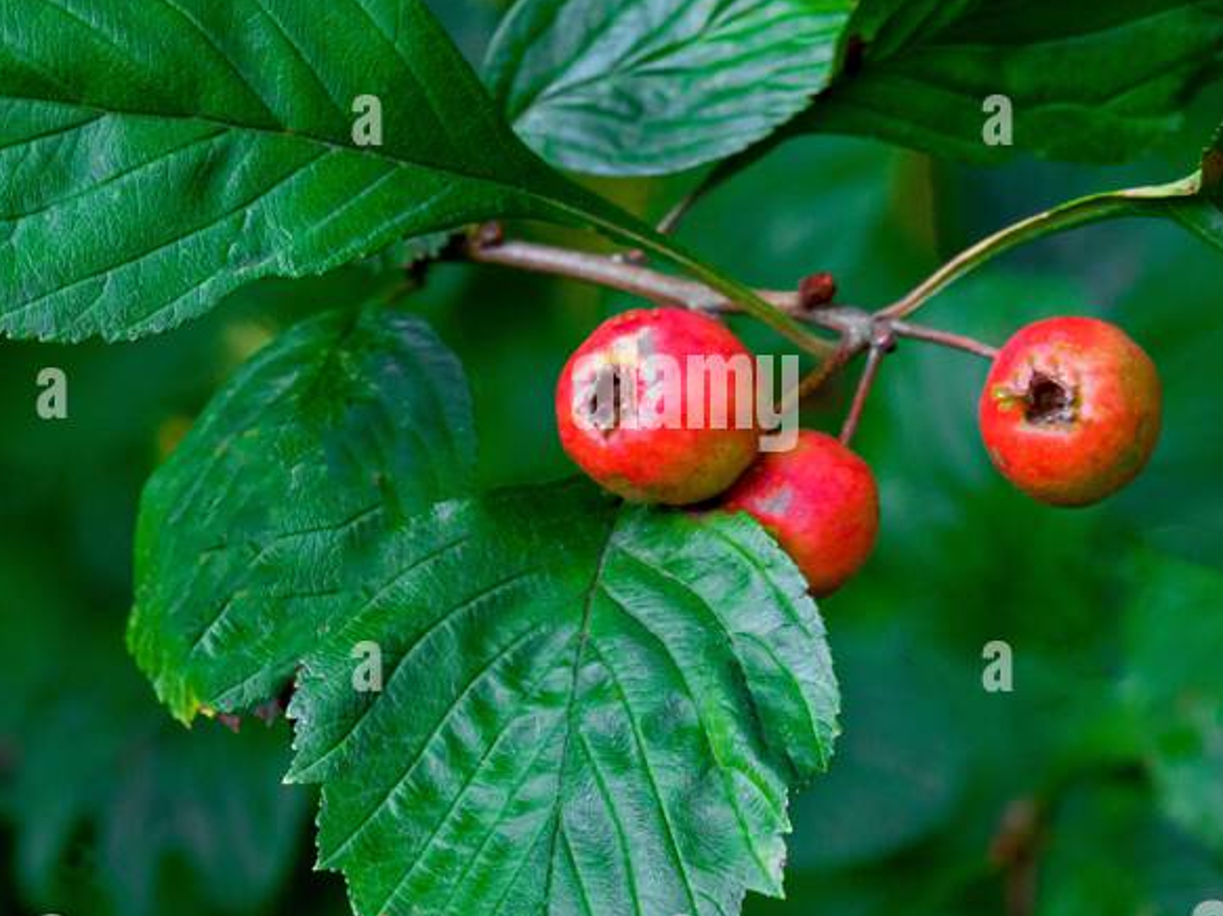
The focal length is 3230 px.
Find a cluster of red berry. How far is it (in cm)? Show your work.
Location: (818, 477)
Opposite edges: (560, 427), (1156, 427)
Size in pixels = 1156 - 560 = 596 px
Real size ≈ 4.1 cm
Depth = focal length × real size / size in pixels = 3230 × 4.1 / 596 = 22.2 cm
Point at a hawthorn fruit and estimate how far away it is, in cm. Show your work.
Location: (658, 406)
Opposite edges: (564, 372), (759, 438)
Size in pixels = √((759 - 564)² + (438 - 372)²) = 206 px
Real size ≈ 1.4 cm
Depth = focal length × real size / size in pixels = 3230 × 1.4 / 206 = 22.0 cm
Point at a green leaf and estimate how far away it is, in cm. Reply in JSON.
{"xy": [104, 91], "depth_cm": 22.2}
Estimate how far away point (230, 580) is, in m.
0.234
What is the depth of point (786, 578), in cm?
21.9
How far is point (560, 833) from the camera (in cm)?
22.1
